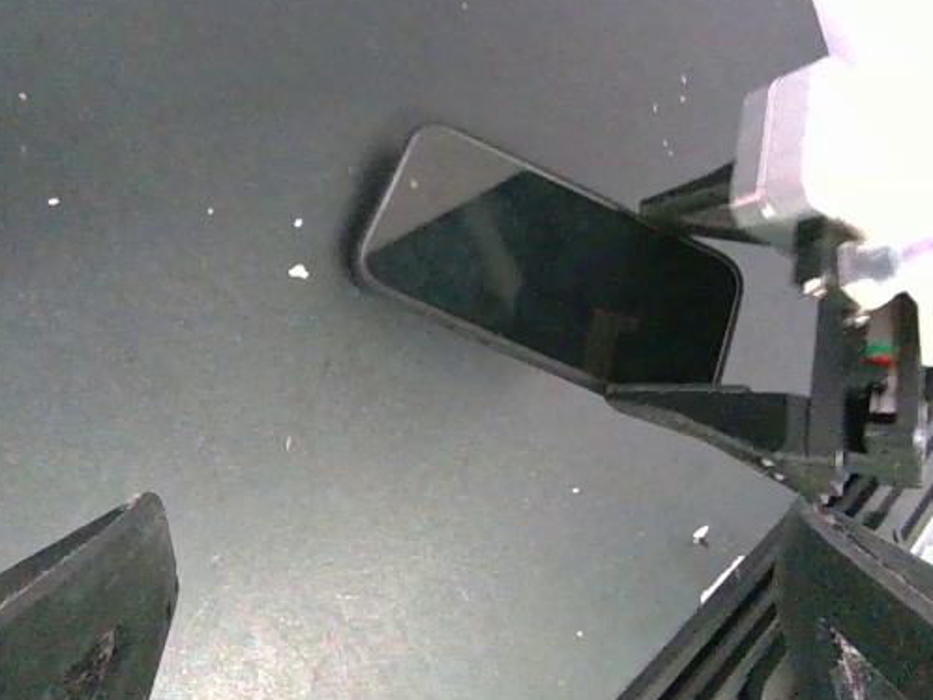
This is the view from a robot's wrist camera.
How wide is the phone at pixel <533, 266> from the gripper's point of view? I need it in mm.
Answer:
71 millimetres.
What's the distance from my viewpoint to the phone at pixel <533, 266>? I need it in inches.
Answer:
11.0 inches.
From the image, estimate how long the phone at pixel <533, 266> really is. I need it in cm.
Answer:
14.2 centimetres.
